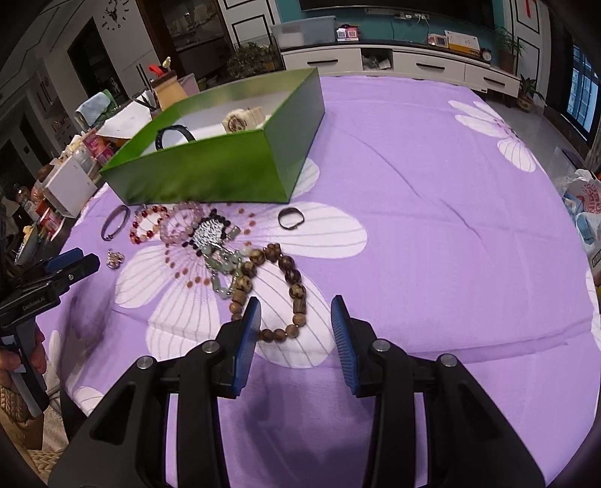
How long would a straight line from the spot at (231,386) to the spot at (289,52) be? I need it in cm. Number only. 195.7
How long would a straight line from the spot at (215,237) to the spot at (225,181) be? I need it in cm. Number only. 5.1
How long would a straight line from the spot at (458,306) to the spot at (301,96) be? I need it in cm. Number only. 23.4
